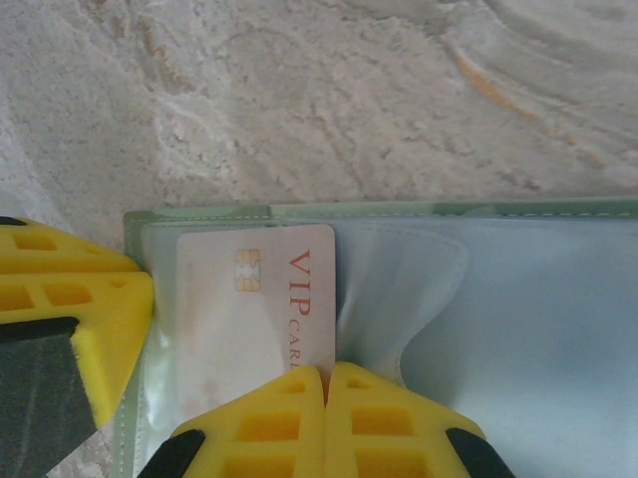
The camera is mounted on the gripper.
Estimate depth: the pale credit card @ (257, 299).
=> about 103mm
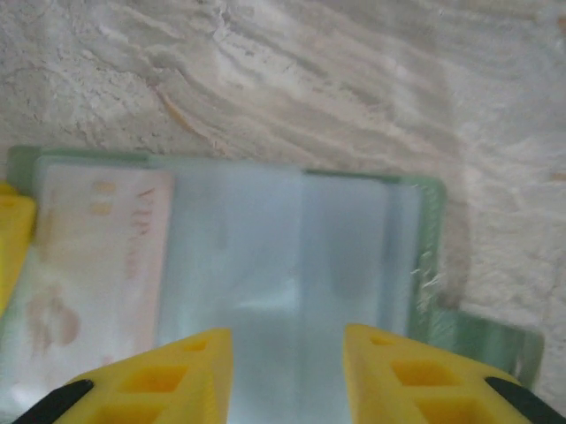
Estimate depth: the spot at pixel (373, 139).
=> about 115mm
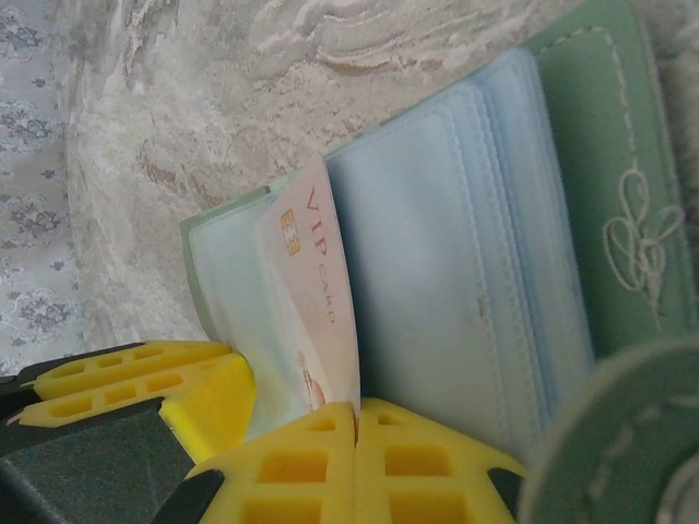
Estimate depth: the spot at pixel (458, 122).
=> about 70mm
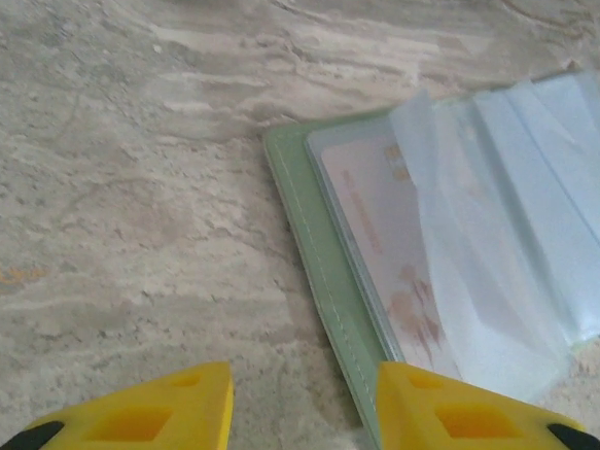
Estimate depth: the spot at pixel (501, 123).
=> about 163mm
